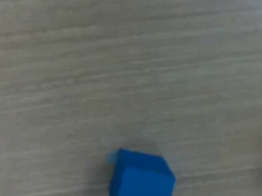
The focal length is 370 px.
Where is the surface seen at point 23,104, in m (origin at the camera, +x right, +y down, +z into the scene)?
(-0.056, 0.003, 0.188)

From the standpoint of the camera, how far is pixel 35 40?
18.2 centimetres

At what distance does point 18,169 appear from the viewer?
19.5 centimetres

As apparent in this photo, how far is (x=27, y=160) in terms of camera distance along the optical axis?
0.637 feet

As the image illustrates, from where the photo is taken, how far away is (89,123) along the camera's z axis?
0.639ft

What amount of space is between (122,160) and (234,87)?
7.2 centimetres

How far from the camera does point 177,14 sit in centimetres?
18.9

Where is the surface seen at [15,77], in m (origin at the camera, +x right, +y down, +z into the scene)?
(-0.059, -0.011, 0.184)

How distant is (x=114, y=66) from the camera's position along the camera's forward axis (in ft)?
0.62

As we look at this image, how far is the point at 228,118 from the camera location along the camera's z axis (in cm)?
20.4

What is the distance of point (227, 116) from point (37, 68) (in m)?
0.10

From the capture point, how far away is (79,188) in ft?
0.66

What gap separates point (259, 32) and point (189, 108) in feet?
0.18

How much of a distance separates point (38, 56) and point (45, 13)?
0.072 ft

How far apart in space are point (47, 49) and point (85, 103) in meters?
0.03

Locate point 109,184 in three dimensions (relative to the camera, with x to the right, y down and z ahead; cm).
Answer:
(-1.2, 4.7, 20.3)

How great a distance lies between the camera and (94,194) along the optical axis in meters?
0.20

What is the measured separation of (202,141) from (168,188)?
3.8cm
